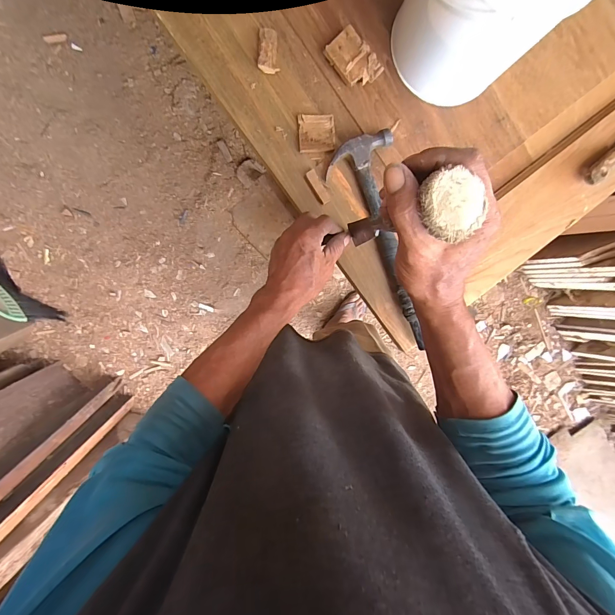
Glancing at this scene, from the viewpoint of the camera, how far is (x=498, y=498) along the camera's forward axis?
300 millimetres

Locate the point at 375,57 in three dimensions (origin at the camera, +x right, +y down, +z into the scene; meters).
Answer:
(0.099, -0.362, 0.475)

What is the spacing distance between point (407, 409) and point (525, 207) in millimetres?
404

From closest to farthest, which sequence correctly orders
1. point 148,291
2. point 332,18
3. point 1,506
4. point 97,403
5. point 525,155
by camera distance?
point 332,18
point 525,155
point 1,506
point 97,403
point 148,291

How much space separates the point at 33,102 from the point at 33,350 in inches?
34.84

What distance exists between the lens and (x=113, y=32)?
46.03 inches

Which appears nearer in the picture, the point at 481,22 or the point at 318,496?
the point at 318,496

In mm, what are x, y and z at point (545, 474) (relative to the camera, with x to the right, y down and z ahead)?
(211, 149, 291)

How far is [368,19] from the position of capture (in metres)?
0.489

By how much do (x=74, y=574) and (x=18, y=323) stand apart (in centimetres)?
126.4

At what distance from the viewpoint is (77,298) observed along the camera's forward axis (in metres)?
1.199

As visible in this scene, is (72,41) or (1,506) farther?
(72,41)

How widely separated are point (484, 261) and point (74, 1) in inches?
62.72

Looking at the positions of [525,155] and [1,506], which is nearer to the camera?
[525,155]

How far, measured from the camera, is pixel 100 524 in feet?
0.752

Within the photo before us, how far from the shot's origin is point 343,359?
1.461 feet

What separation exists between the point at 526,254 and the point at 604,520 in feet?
6.157

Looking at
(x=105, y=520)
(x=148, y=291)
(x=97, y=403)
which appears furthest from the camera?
(x=148, y=291)

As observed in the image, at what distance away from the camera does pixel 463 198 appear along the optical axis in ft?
0.728

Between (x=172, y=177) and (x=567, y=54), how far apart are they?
1159 millimetres

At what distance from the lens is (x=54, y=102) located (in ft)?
3.846

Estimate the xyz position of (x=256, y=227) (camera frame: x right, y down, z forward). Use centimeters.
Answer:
(-8.2, -12.9, 52.9)

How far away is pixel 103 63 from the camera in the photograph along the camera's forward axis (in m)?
1.179
